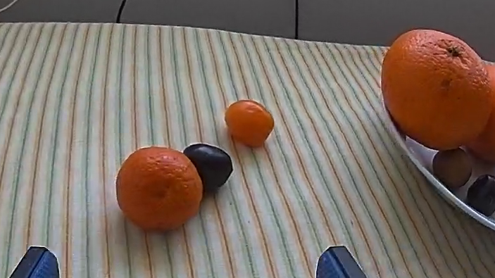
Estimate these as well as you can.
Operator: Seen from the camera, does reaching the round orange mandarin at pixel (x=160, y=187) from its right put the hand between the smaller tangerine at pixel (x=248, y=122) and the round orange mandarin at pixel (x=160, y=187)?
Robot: Yes.
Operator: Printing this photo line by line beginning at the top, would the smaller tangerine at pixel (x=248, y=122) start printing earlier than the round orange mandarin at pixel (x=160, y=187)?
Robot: Yes.
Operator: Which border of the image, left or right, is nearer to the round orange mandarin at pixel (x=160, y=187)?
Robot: Left.
